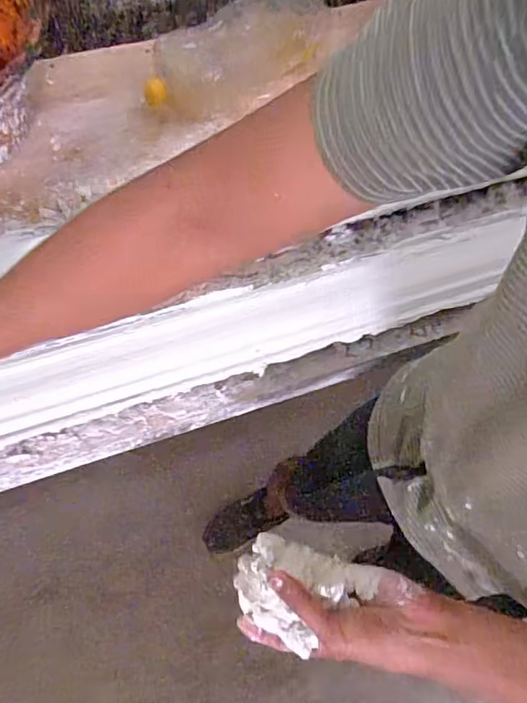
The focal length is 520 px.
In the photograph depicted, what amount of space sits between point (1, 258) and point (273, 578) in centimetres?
46.2

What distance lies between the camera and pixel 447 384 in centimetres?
41.7

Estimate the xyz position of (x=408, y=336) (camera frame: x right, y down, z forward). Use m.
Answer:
(0.178, -0.016, 0.695)

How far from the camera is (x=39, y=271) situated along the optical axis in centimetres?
35.1

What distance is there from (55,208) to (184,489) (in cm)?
94.2

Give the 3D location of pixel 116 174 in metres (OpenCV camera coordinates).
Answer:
(-0.216, -0.249, 0.723)

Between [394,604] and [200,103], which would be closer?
[394,604]

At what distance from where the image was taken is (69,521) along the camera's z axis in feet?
4.23

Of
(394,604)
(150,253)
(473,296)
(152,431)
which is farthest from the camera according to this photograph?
(473,296)

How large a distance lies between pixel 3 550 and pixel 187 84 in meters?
1.13

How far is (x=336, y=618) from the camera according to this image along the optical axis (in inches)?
15.45

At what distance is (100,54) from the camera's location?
79.5 centimetres

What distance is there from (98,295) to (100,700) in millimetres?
1240

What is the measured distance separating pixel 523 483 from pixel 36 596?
4.072 feet

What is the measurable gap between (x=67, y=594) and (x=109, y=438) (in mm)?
883

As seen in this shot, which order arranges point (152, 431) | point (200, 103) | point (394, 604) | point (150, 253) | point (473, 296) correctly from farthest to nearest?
point (200, 103), point (473, 296), point (152, 431), point (394, 604), point (150, 253)

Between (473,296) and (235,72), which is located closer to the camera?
(473,296)

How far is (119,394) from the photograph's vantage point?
551 mm

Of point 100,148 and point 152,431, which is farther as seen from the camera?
point 100,148

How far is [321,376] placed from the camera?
676mm

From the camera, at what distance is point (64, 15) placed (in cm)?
115.6

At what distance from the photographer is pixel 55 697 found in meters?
1.14

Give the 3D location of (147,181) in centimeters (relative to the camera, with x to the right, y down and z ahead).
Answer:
(-7.9, -11.0, 33.5)
